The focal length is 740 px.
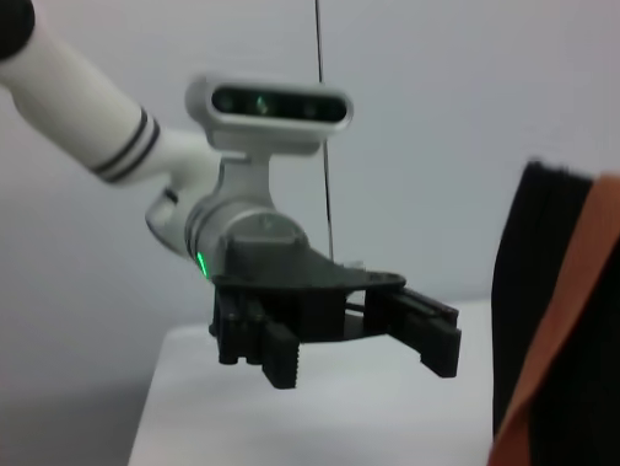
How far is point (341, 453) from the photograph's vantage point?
487 millimetres

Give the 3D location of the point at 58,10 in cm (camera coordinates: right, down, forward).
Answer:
(-26.4, -23.4, 79.2)

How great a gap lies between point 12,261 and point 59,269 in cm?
4.9

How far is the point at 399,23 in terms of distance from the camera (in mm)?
831

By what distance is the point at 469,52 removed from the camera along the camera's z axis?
2.769ft

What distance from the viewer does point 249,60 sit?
0.82 metres

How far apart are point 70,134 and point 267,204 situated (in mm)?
138

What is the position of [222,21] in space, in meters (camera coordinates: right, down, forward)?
(-0.095, -0.230, 0.811)

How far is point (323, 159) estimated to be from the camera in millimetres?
849

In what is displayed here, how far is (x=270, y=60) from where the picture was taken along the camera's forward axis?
824 mm

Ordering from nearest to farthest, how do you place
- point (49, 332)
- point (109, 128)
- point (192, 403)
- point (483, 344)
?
point (109, 128) → point (192, 403) → point (483, 344) → point (49, 332)

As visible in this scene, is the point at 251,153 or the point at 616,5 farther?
the point at 616,5

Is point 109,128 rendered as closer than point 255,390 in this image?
Yes

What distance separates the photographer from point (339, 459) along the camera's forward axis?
1.574 feet

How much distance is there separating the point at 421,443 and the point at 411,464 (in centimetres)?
3.1

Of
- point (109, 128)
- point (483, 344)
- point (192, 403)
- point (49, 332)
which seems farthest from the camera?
point (49, 332)

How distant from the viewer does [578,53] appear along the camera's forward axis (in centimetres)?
85.6

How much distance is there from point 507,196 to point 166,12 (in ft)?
1.44

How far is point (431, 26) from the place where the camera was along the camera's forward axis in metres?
0.83

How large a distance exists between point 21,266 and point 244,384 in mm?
345

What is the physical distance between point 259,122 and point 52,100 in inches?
5.10

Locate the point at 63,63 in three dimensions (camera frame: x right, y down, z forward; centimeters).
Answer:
(-15.2, -10.5, 46.5)

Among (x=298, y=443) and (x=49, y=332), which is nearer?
(x=298, y=443)
